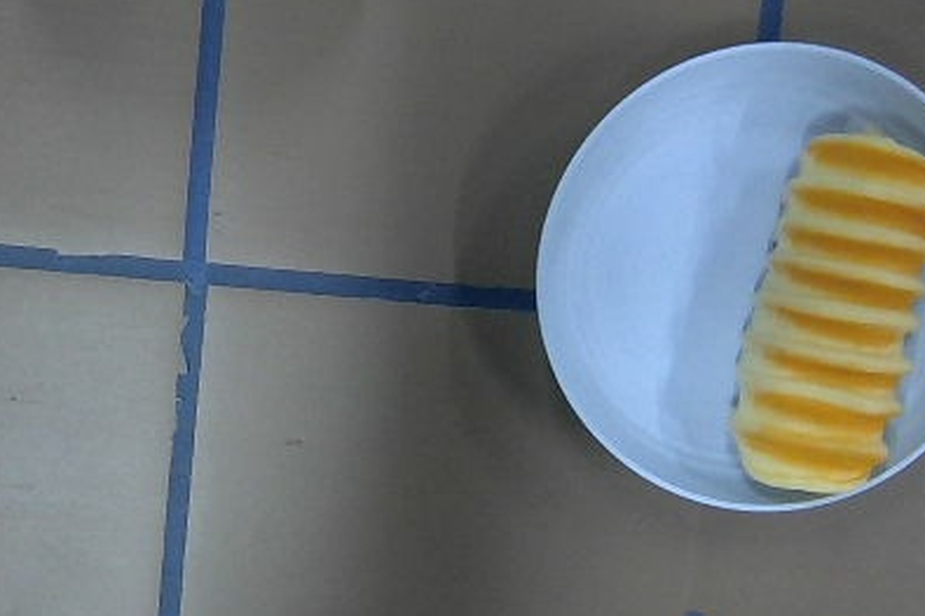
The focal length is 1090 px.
* **the bread longest dimension:** 15.0 centimeters
* **depth at the bread:** 44.1 centimeters
